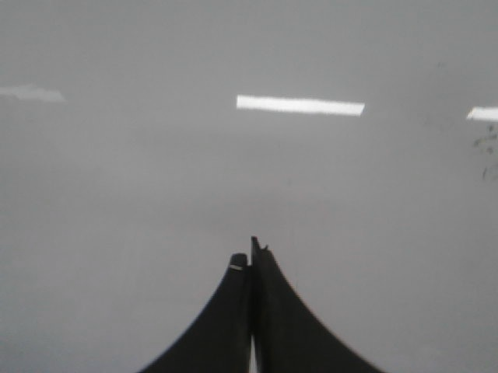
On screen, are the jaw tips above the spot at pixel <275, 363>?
Yes.

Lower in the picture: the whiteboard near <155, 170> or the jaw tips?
The jaw tips are lower in the picture.

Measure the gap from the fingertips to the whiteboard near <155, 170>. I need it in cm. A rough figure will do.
It measures 29 cm.

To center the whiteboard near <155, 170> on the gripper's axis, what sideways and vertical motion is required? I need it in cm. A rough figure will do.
It's 10 cm left and 6 cm down.

